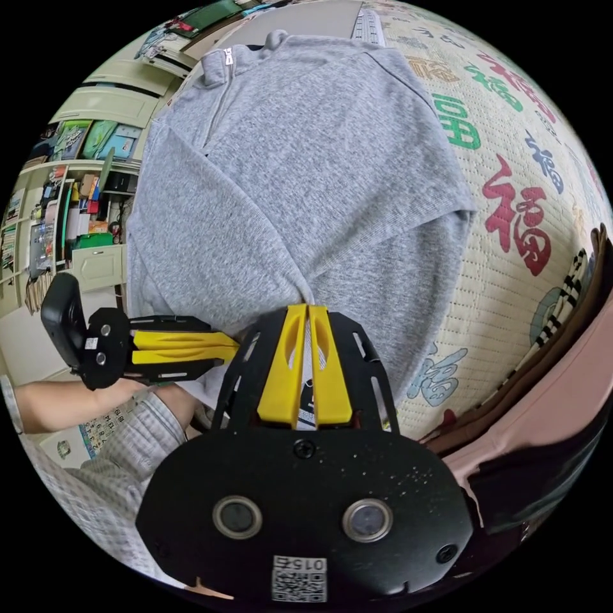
> i need the depth for the surface at 309,232
Round it. Write numbers in words.
Fifteen centimetres.
> Is the surface at 424,348 in front of the surface at 207,286, as seen from the camera?
Yes.
> Please tell me the depth of the surface at 244,287 as seen from the camera. Round it. Write numbers in words.
Seventeen centimetres.
> ok so the surface at 280,281 and the surface at 340,228, which one is further away from the camera in this shot
The surface at 280,281.
